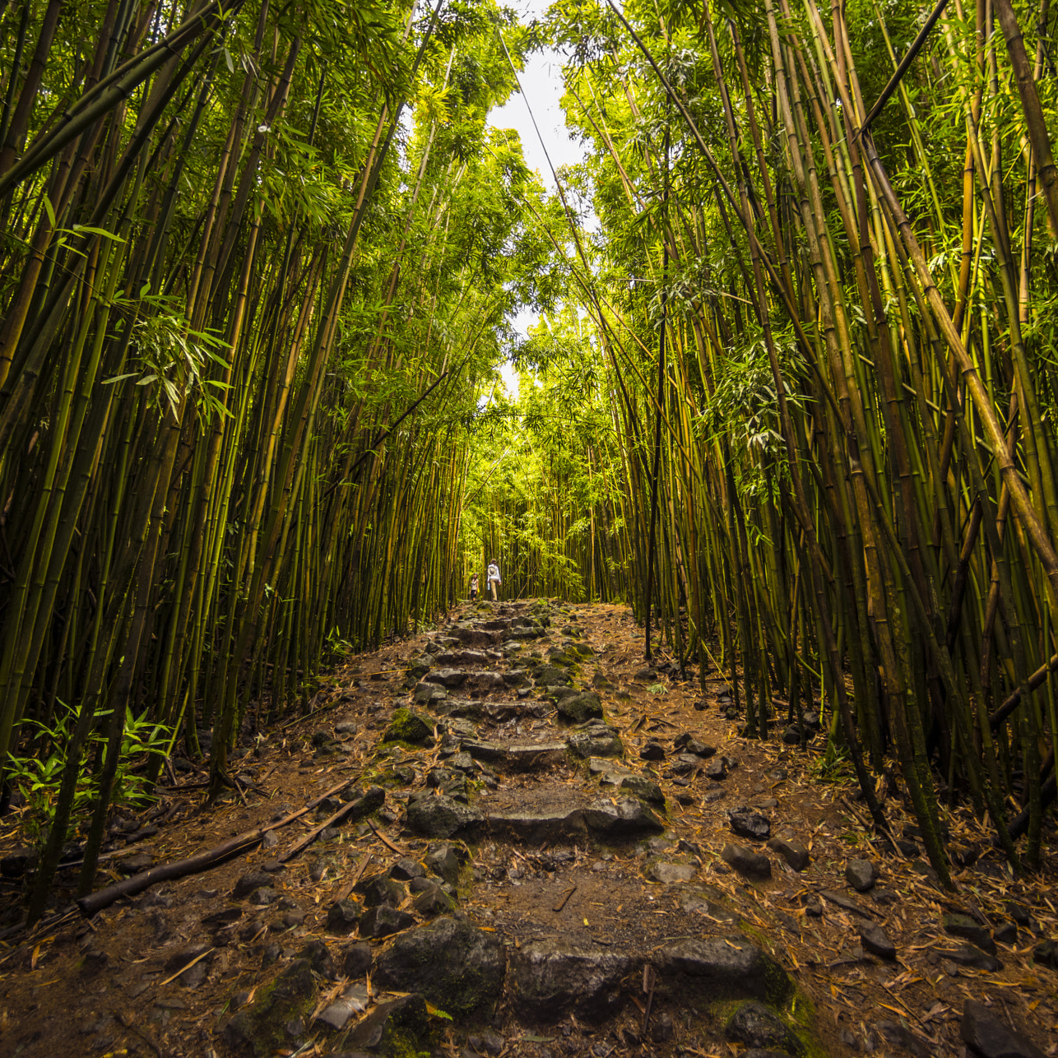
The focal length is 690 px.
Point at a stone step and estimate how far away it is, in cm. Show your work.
Location: (619, 972)
Edge pixels: (508, 979), (777, 966)
Size in pixels = √((777 − 508)² + (979 − 966)²) = 269 px
Actual size ≈ 69.3 cm
Depth = focal length × actual size ÷ size in pixels = 690 × 69.3 ÷ 269 = 177.8 cm
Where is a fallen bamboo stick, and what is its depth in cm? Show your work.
Location: (203, 858)
Edge pixels: (82, 908), (358, 800)
Size in pixels = √((358 − 82)² + (908 − 800)²) = 296 px
Actual size ≈ 95.0 cm
Depth = focal length × actual size ÷ size in pixels = 690 × 95.0 ÷ 296 = 221.5 cm
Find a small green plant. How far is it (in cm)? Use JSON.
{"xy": [53, 762], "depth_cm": 249.7}
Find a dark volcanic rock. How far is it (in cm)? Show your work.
Location: (446, 966)
Edge pixels: (378, 961), (507, 969)
Size in pixels = √((507 − 378)² + (969 − 961)²) = 129 px
Actual size ≈ 33.6 cm
Depth = focal length × actual size ÷ size in pixels = 690 × 33.6 ÷ 129 = 179.7 cm
